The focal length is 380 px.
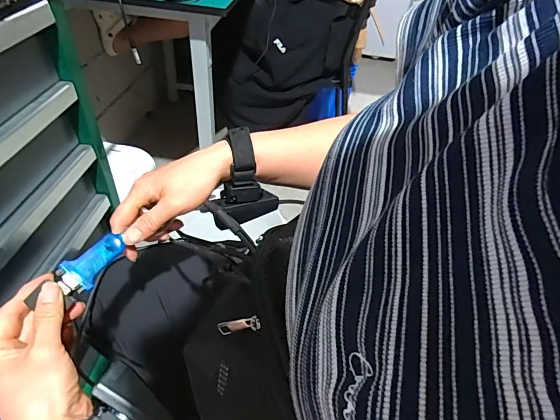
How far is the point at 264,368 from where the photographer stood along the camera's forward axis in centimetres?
27.1

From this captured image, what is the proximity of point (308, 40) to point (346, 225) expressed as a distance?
1.08 metres

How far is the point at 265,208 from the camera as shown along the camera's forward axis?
0.42 metres

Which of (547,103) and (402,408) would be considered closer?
(402,408)

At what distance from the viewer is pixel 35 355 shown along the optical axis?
0.28 metres

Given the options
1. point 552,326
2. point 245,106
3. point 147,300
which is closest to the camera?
point 552,326

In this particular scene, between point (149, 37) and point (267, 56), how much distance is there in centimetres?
60.0

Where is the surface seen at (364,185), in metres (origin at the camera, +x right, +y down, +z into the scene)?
(0.052, -0.015, 0.234)

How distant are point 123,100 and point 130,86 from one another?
71 millimetres

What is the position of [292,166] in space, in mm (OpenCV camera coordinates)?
(14, -47, 408)

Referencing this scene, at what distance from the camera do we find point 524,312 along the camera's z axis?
13.5cm

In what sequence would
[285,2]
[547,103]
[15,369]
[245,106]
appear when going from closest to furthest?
[547,103]
[15,369]
[285,2]
[245,106]

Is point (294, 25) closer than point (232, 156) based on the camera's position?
No

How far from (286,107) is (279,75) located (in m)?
0.12

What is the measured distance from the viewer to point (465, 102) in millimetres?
200

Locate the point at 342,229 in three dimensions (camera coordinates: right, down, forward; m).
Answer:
(0.038, 0.012, 0.227)

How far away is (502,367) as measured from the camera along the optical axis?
130 mm

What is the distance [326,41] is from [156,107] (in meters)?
1.07

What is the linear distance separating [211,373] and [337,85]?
3.848ft

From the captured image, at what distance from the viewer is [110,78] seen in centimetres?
154.3

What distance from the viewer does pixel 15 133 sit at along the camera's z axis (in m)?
0.47

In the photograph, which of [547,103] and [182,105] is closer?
[547,103]

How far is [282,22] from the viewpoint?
115.7cm
